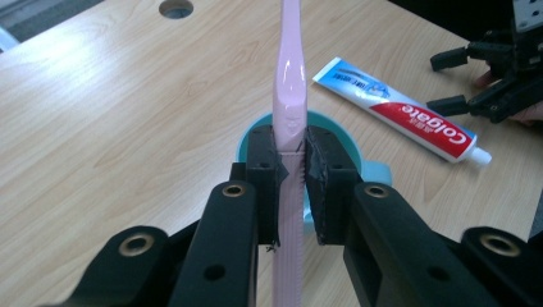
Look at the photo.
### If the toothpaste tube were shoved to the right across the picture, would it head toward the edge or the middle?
The edge.

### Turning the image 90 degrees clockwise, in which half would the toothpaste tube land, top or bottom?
Bottom.

